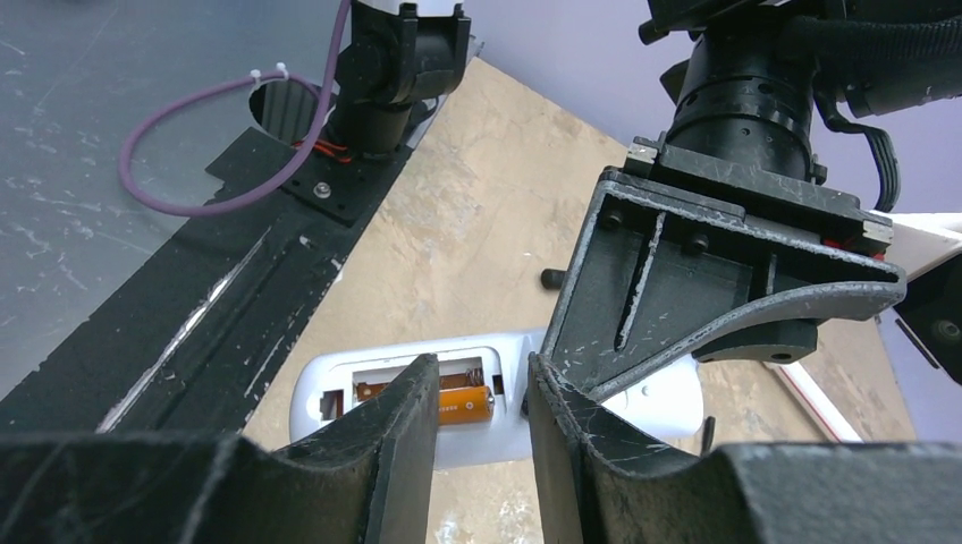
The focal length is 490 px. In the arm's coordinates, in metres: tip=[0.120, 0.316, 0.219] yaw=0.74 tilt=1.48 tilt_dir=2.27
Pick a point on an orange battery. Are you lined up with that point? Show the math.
Orange battery: at (465, 402)
Going straight down, the gripper lands at: (461, 388)
Offset right in the picture ≈ 0.002 m
Offset up in the picture ≈ -0.004 m
Picture right, in the arm's axes = (cos(yaw), sin(yaw)) = (cos(0.74), sin(0.74)) = (0.738, 0.674)
Picture up, in the arm's axes = (-sin(yaw), cos(yaw)) = (-0.674, 0.738)
Move = offset right × picture right + offset up × picture up = 0.002 × (0.738, 0.674) + (-0.004) × (-0.674, 0.738) = (0.004, -0.002) m
New position = tip + move = (0.120, 0.316) + (0.004, -0.002) = (0.124, 0.314) m
Distance to move = √(0.004² + (-0.002)²) = 0.004 m
Lined up (within 0.02 m)? 0.004 < 0.02, so yes
